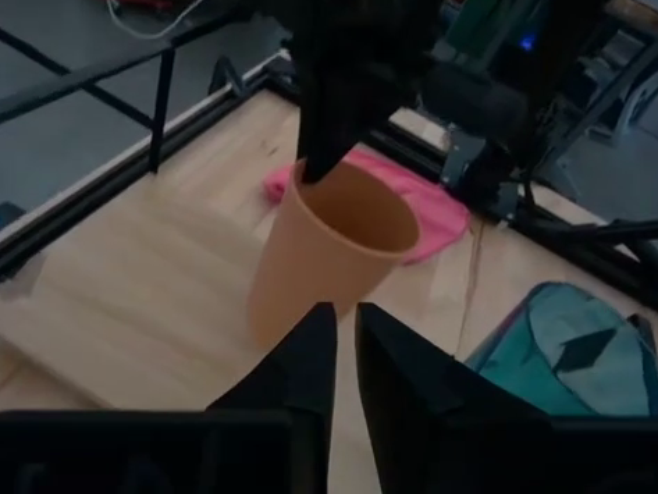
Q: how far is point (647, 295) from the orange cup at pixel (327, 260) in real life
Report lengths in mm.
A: 666 mm
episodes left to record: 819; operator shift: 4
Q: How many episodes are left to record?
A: 819 episodes
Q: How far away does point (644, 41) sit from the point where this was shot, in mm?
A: 2113 mm
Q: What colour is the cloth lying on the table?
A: The cloth is pink.
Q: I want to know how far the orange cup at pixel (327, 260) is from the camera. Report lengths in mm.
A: 248 mm
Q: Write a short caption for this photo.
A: Robot workspace with a tilted cup
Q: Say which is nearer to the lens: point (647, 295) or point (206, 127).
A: point (206, 127)
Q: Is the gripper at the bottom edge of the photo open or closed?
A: Nearly closed
